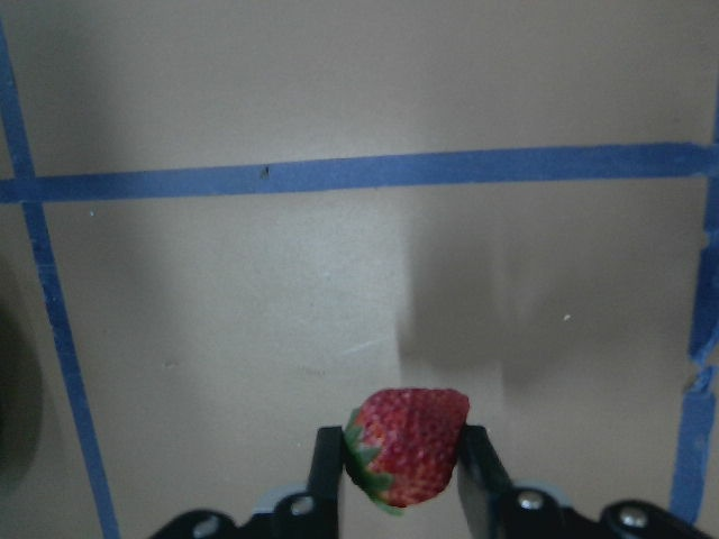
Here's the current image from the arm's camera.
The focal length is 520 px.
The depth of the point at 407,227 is 0.170 m.
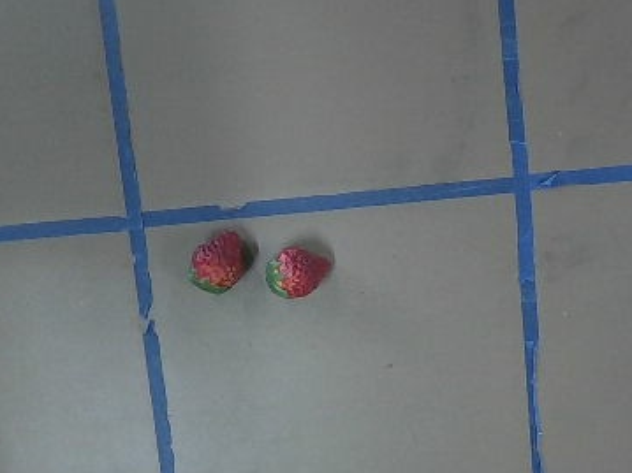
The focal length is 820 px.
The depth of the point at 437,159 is 0.506 m.
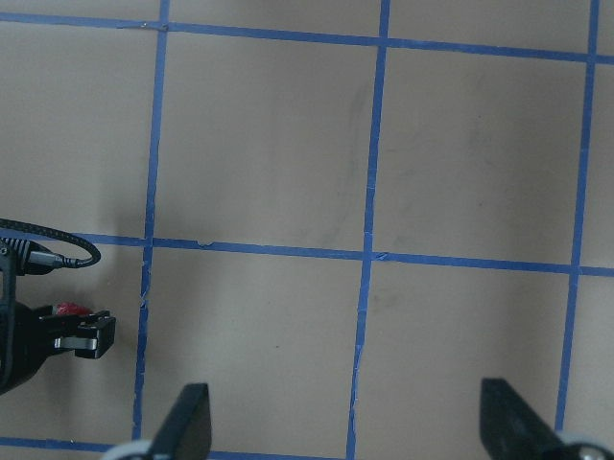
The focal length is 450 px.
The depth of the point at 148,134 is 0.490 m.
